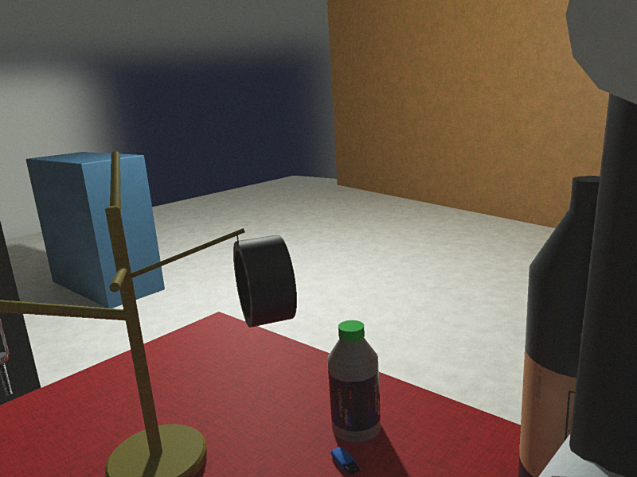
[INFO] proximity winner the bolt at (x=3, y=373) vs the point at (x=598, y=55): The point at (x=598, y=55).
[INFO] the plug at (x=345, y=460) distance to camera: 21 inches.
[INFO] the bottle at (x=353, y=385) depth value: 22 inches.
